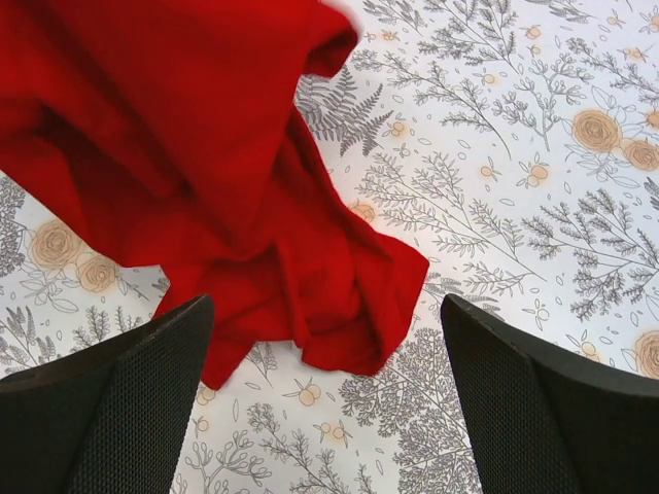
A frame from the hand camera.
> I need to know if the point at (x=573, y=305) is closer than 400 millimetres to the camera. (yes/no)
yes
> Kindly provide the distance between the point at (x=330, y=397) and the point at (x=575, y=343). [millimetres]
174 millimetres
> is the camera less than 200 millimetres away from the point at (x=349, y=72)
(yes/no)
no
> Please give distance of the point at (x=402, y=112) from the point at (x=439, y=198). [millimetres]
81 millimetres
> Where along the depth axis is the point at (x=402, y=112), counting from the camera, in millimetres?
333 millimetres
